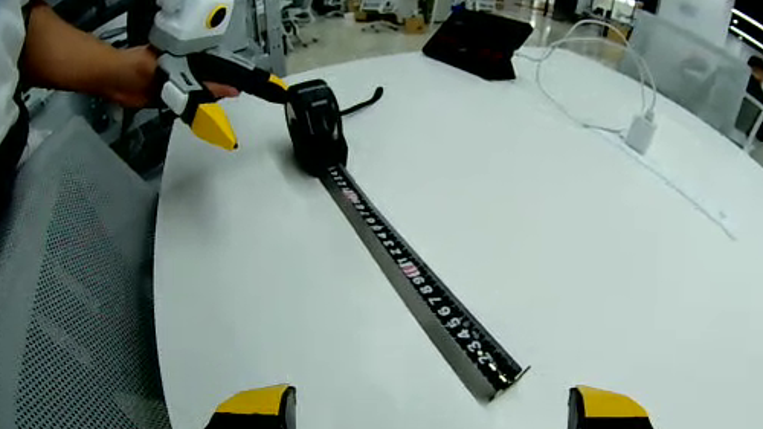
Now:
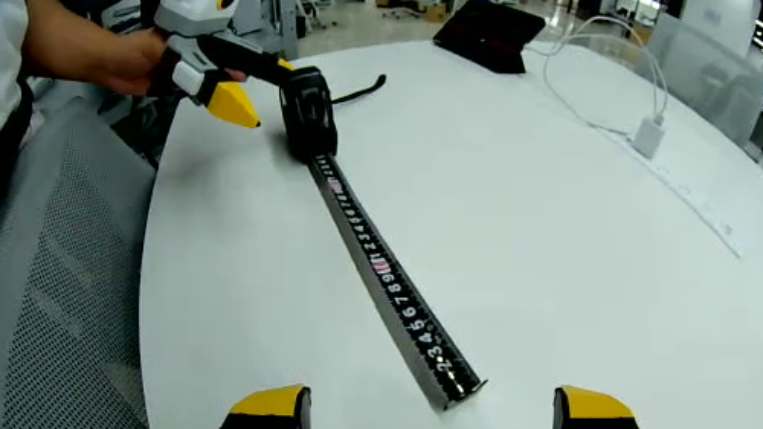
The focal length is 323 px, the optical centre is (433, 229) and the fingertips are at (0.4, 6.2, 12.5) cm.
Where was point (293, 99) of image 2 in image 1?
[303, 112]
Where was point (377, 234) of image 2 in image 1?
[401, 240]
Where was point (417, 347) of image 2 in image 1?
[457, 343]
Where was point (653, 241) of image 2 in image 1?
[656, 231]
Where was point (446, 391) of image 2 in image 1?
[491, 382]
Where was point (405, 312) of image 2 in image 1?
[440, 311]
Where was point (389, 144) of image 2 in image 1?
[397, 153]
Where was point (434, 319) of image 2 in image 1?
[469, 316]
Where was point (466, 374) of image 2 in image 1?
[507, 364]
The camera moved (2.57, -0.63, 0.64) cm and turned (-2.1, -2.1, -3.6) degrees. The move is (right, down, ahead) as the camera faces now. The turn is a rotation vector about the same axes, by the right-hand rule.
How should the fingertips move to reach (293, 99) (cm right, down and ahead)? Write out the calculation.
Match in image 1: (303, 112)
Lens distortion: too large to triangulate
Depth by eye ≈ 26.8 cm
Right of the camera ≈ -13.2 cm
Down from the camera ≈ -12.2 cm
Offset = (right, down, depth) - fingertips = (-13.2, -12.2, 26.8) - (0.4, 6.2, 12.5) = (-13.6, -18.4, 14.3) cm
Would the fingertips close on that exact spot? no
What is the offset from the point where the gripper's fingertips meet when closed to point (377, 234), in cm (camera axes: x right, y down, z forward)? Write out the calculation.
Match in image 1: (401, 240)
Lens distortion: small
Corrected for the turn = (401, 240) rotated by (2.1, 2.1, 3.6) degrees = (413, 226)
Disparity in x = 413 - 377 = 36 px
Pixels from centre = 413 - 433 = -20 px
Depth = (focal length * move right - pixels from centre * move ahead) / disparity = (323 * 2.57 - (-20) * 0.64) / 36 = (830.11 - (-12.8)) / 36 = 842.91 / 36 = 23.4 cm
Right of the camera = (x - centre x) * depth / focal length = (377 - 433) * 23.4 / 323 = -4.1 cm
Down from the camera = (y - centre y) * depth / focal length = (234 - 229) * 23.4 / 323 = 0.4 cm
Offset = (right, down, depth) - fingertips = (-4.1, 0.4, 23.4) - (0.4, 6.2, 12.5) = (-4.5, -5.8, 10.9) cm
Would the fingertips close on that exact spot? no
